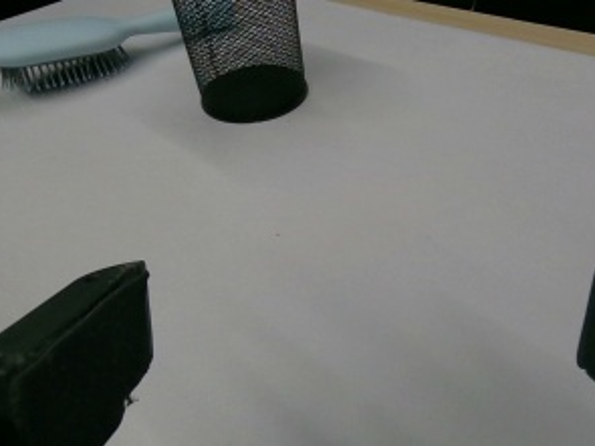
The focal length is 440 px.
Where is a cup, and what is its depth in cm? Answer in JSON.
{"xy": [239, 33], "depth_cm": 27.7}
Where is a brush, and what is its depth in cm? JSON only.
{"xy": [45, 55], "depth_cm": 35.1}
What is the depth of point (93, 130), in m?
0.332
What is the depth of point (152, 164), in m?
0.292
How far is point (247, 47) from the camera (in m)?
0.287
